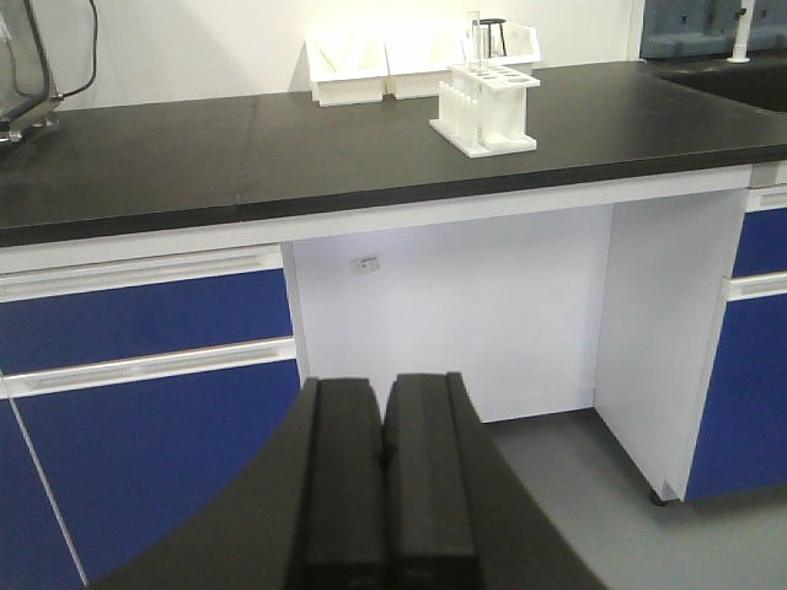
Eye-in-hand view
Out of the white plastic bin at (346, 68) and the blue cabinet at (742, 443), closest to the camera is the blue cabinet.
